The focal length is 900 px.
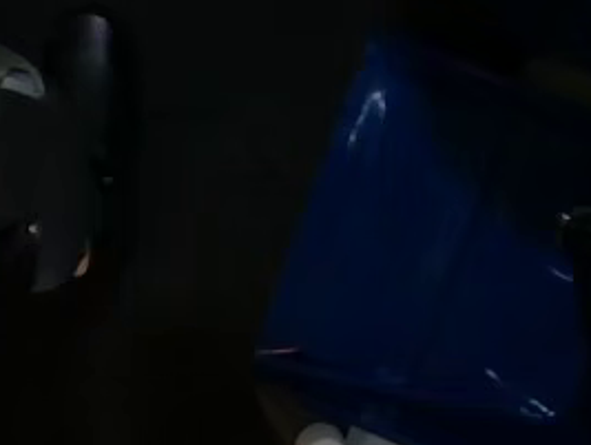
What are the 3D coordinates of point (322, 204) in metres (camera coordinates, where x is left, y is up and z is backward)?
(-0.017, 0.013, -0.628)

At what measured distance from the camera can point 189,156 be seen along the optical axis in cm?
62.5

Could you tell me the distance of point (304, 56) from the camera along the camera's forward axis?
616 millimetres

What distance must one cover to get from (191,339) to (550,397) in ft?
0.783

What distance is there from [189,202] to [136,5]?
0.466 feet

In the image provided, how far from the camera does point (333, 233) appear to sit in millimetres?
628

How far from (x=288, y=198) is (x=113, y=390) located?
7.23 inches

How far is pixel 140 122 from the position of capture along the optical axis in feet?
2.032

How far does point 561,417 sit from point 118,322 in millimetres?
298

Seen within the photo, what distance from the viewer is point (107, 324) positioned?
64.0cm

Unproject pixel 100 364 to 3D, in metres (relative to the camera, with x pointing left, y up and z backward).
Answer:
(0.138, -0.099, -0.644)

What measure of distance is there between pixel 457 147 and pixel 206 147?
6.72 inches

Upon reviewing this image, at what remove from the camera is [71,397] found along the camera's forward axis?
64.8cm

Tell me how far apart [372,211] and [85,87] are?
0.696 feet

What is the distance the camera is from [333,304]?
2.063 ft

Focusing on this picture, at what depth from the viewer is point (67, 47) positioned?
582mm

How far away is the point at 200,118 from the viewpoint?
62.1 centimetres

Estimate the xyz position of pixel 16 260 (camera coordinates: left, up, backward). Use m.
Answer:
(0.031, -0.004, -0.099)
